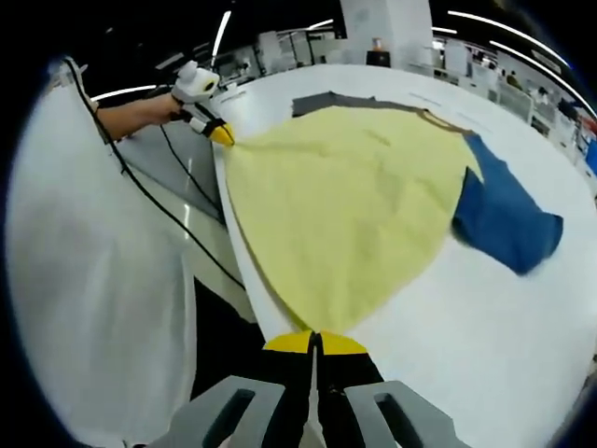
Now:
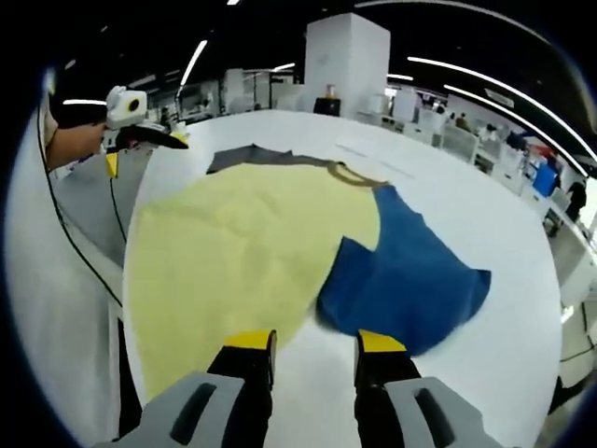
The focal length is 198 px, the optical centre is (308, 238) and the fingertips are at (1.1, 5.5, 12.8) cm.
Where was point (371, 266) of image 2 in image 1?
[482, 198]
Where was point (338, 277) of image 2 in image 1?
[467, 201]
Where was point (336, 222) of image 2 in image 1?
[446, 158]
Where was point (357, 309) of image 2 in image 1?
[482, 231]
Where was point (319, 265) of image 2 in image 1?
[449, 190]
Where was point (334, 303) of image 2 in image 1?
[467, 222]
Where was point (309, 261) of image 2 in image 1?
[440, 185]
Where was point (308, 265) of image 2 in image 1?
[441, 188]
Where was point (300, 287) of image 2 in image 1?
[439, 206]
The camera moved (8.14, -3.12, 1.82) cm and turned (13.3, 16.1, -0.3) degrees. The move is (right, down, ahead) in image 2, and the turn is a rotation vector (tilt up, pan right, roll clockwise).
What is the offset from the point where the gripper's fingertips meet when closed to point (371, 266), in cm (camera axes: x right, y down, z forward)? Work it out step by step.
Same point in image 1: (482, 198)
Lens distortion: too large to triangulate
Depth ≈ 18.6 cm
Right of the camera ≈ 6.2 cm
Down from the camera ≈ 2.7 cm
Offset = (right, down, depth) − fingertips = (6.2, 2.7, 18.6) − (1.1, 5.5, 12.8) = (5.1, -2.8, 5.8) cm
Between the fingers? no
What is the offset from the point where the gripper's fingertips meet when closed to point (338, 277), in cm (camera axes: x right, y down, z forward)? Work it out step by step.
Same point in image 1: (467, 201)
Lens distortion: too large to triangulate
Depth ≈ 16.7 cm
Right of the camera = (x − centre x) × depth / focal length = (338 − 308) × 16.7 / 198 = 2.5 cm
Down from the camera = (y − centre y) × depth / focal length = (277 − 238) × 16.7 / 198 = 3.3 cm
Offset = (right, down, depth) − fingertips = (2.5, 3.3, 16.7) − (1.1, 5.5, 12.8) = (1.4, -2.2, 3.9) cm
Between the fingers? no
